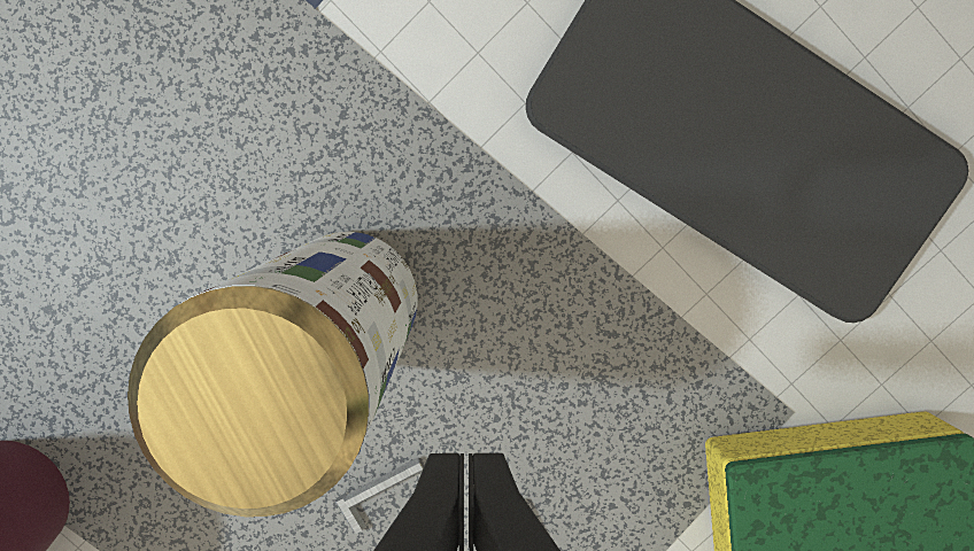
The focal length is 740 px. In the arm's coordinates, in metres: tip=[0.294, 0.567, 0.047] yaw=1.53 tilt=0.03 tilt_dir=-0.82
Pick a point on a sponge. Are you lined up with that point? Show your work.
Sponge: at (844, 487)
Where the gripper would land: (473, 334)
Error right in the picture: about 0.137 m
Error up in the picture: about -0.050 m
Picture right, in the arm's axes = (cos(yaw), sin(yaw)) = (cos(1.53), sin(1.53)) = (0.041, 0.999)
Picture up, in the arm's axes = (-sin(yaw), cos(yaw)) = (-0.999, 0.041)
Move = error right * picture right + error up * picture up = 0.137 * (0.041, 0.999) + (-0.050) * (-0.999, 0.041) = (0.056, 0.135) m
New position = tip + move = (0.294, 0.567) + (0.056, 0.135) = (0.350, 0.702) m
Length of the move = sqrt(0.056^2 + 0.135^2) = 0.146 m
Lined up (within 0.02 m)? 0.146 >= 0.02, so no
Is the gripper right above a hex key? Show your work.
Hex key: at (372, 490)
Where the gripper would land: (473, 334)
Error right in the picture: about -0.040 m
Error up in the picture: about -0.064 m
Picture right, in the arm's axes = (cos(yaw), sin(yaw)) = (cos(1.53), sin(1.53)) = (0.041, 0.999)
Picture up, in the arm's axes = (-sin(yaw), cos(yaw)) = (-0.999, 0.041)
Move = error right * picture right + error up * picture up = -0.040 * (0.041, 0.999) + (-0.064) * (-0.999, 0.041) = (0.062, -0.043) m
New position = tip + move = (0.294, 0.567) + (0.062, -0.043) = (0.356, 0.524) m
Length of the move = sqrt(0.062^2 + (-0.043)^2) = 0.075 m
Lined up (within 0.02 m)? 0.075 >= 0.02, so no
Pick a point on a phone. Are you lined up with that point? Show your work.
Phone: at (750, 144)
Where the gripper would land: (473, 334)
Error right in the picture: about 0.104 m
Error up in the picture: about 0.074 m
Picture right, in the arm's axes = (cos(yaw), sin(yaw)) = (cos(1.53), sin(1.53)) = (0.041, 0.999)
Picture up, in the arm's axes = (-sin(yaw), cos(yaw)) = (-0.999, 0.041)
Move = error right * picture right + error up * picture up = 0.104 * (0.041, 0.999) + 0.074 * (-0.999, 0.041) = (-0.070, 0.107) m
New position = tip + move = (0.294, 0.567) + (-0.070, 0.107) = (0.224, 0.674) m
Length of the move = sqrt((-0.070)^2 + 0.107^2) = 0.128 m
Lined up (within 0.02 m)? 0.128 >= 0.02, so no
